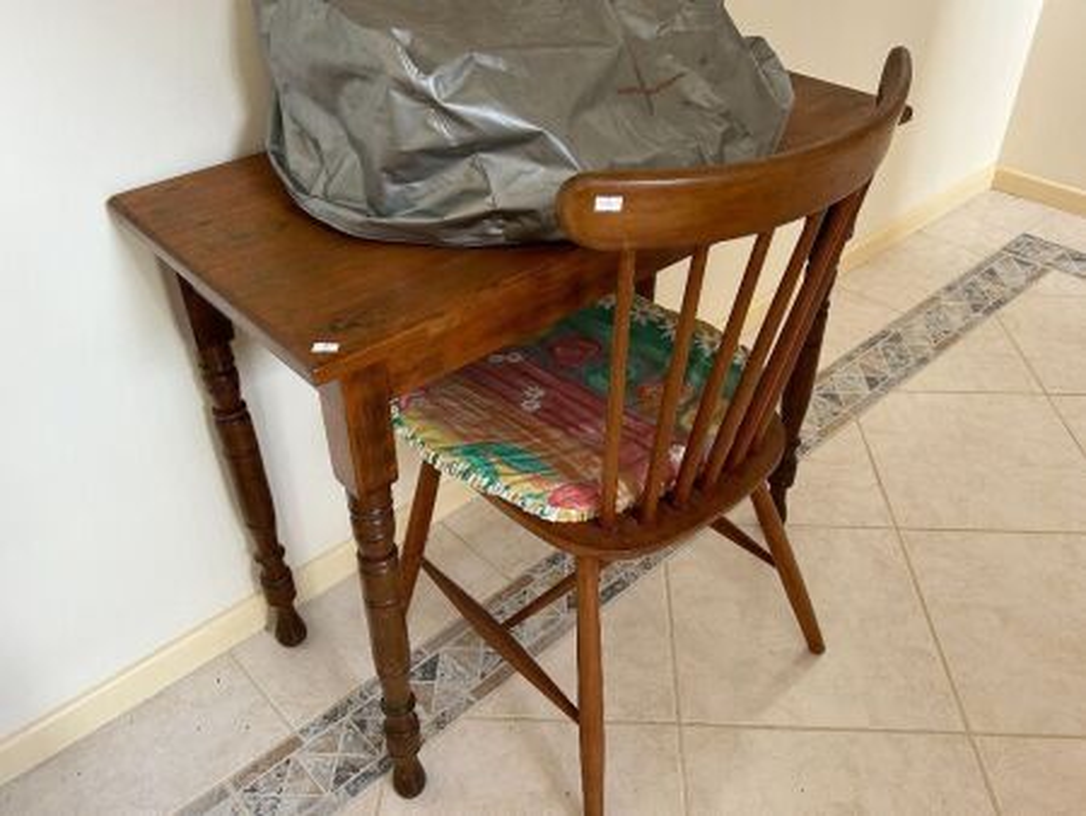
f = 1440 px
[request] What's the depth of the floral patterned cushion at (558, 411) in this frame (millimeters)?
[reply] That's 1898mm.
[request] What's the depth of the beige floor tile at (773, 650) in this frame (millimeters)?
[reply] That's 2275mm.
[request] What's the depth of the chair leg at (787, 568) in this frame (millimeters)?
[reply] That's 2172mm.
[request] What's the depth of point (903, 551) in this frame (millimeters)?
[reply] That's 2464mm.
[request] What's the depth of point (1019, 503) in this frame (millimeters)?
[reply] That's 2574mm.
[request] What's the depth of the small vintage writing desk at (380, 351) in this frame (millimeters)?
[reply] That's 1526mm.
